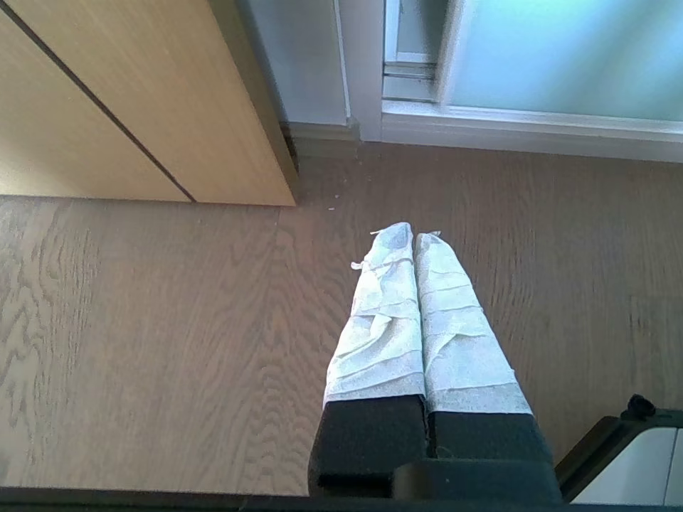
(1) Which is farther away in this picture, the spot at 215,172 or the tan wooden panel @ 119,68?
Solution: The spot at 215,172
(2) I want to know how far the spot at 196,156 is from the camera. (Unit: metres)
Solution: Approx. 0.572 m
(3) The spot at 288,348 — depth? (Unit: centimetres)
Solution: Approx. 67.6 cm
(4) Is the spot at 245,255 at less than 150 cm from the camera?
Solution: Yes
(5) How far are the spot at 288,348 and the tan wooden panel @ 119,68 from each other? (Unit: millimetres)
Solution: Approx. 414 mm
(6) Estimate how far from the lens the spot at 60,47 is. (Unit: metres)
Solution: Approx. 0.394 m
